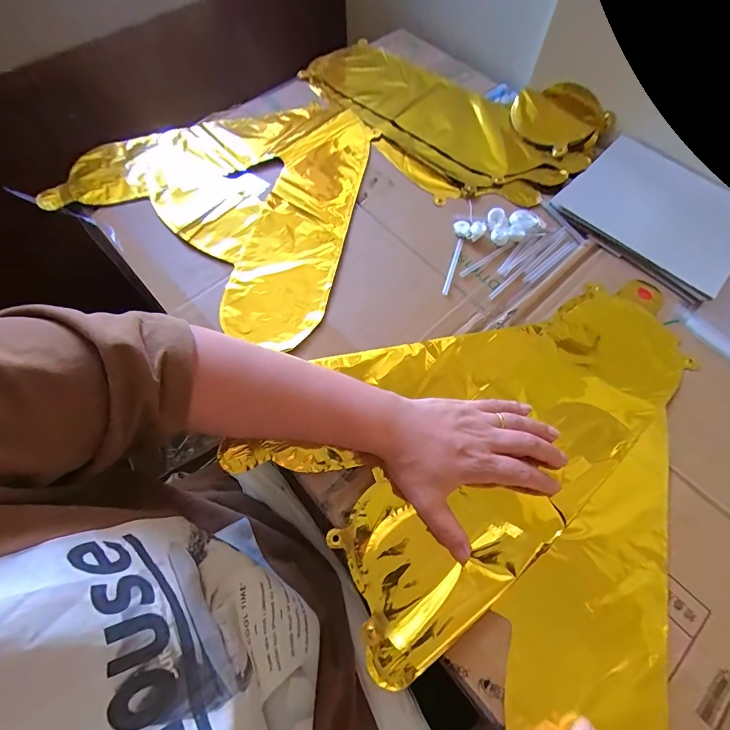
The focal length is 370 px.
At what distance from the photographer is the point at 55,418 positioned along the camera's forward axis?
0.202m

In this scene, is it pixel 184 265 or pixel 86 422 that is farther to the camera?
pixel 184 265

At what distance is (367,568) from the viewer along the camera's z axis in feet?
0.954

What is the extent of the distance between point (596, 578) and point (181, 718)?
11.51 inches

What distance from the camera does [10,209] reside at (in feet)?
1.472

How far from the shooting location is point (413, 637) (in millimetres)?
276

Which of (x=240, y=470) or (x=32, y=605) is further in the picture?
(x=240, y=470)

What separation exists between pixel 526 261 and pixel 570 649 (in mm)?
363

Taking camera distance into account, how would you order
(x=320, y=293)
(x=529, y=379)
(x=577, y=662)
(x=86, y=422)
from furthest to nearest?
(x=320, y=293), (x=529, y=379), (x=577, y=662), (x=86, y=422)

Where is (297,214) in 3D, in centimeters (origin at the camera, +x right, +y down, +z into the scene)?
(-8.0, -17.7, 43.6)

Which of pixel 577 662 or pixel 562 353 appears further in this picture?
pixel 562 353

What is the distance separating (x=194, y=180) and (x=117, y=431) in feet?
1.171

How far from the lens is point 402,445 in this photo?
0.962 feet

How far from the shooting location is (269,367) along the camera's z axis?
0.927 ft

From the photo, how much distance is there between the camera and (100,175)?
48.8cm

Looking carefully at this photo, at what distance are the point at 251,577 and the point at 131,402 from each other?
171mm

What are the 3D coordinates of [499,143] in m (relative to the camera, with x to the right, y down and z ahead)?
(0.185, -0.304, 0.506)

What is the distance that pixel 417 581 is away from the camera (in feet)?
0.948

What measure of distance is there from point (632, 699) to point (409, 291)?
0.376 m

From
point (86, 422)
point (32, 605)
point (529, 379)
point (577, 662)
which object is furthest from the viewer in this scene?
point (529, 379)

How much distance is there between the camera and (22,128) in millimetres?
491

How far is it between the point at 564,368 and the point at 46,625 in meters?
0.402

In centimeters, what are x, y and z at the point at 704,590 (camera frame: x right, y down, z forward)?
(26.8, 17.8, 28.8)
